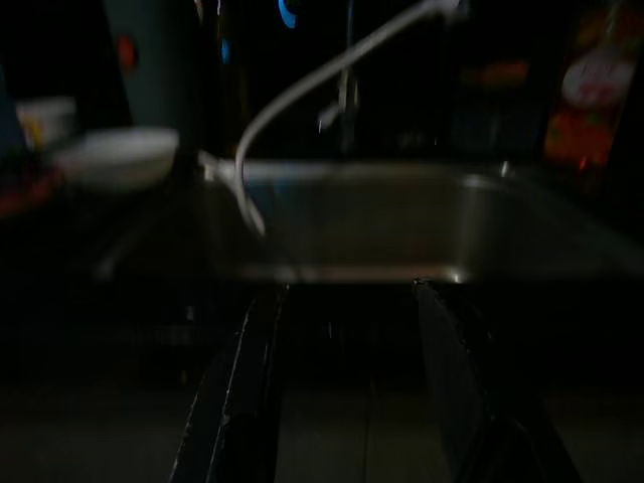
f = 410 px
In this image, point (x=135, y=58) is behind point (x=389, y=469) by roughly 10.8 inches.
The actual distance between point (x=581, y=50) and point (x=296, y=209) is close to 19.5 inches.
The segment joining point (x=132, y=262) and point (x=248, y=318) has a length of 17.5 inches.
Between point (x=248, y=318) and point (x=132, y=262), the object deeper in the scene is point (x=132, y=262).
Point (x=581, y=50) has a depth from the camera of 23.9 inches.
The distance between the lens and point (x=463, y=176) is 28.4 inches.
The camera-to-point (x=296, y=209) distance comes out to 29.0 inches.
